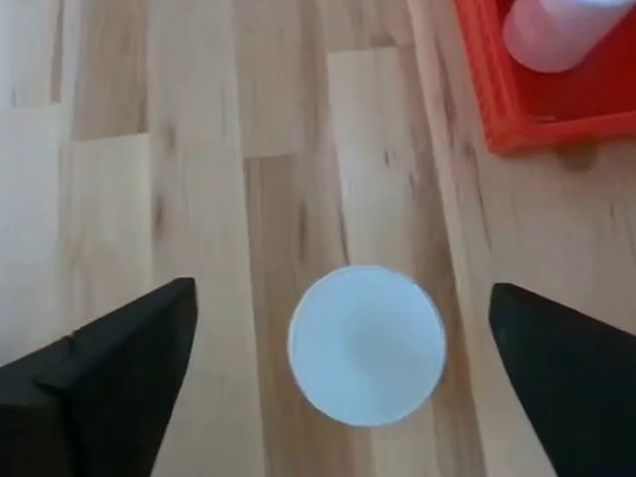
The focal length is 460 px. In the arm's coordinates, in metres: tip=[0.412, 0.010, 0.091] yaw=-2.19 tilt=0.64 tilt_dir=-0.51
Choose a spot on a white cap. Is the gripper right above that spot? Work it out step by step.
White cap: at (367, 347)
Going straight down, the gripper lands at: (351, 315)
Gap right in the picture: about 0.004 m
Gap up in the picture: about -0.009 m
Picture right, in the arm's axes = (cos(yaw), sin(yaw)) = (cos(-2.19), sin(-2.19)) = (-0.580, -0.814)
Picture up, in the arm's axes = (-sin(yaw), cos(yaw)) = (0.814, -0.580)
Move = gap right * picture right + gap up * picture up = 0.004 * (-0.580, -0.814) + (-0.009) * (0.814, -0.580) = (-0.010, 0.002) m
Goal = tip + move = (0.412, 0.010) + (-0.010, 0.002) = (0.402, 0.012) m
Length of the move = sqrt((-0.010)^2 + 0.002^2) = 0.010 m
Lined up (within 0.02 m)? 0.010 < 0.02, so yes
